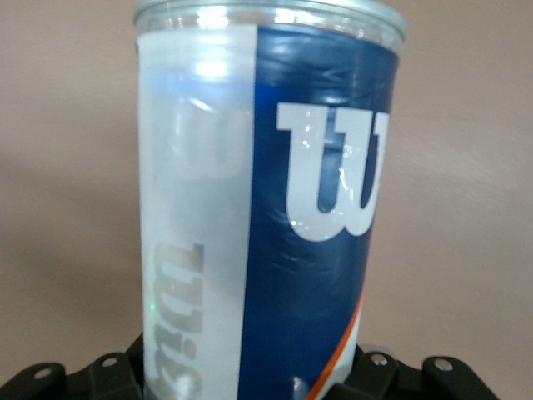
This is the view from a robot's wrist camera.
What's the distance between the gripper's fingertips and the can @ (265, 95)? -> 123 millimetres
